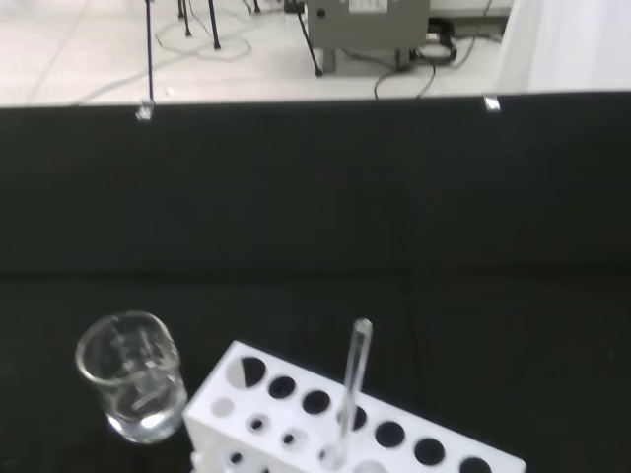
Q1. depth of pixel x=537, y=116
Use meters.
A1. 0.845 m.

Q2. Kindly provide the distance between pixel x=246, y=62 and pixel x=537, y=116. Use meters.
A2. 1.849 m.

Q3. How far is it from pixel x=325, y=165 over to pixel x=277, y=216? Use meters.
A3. 0.112 m.

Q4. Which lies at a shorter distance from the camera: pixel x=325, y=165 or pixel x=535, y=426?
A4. Pixel x=535, y=426.

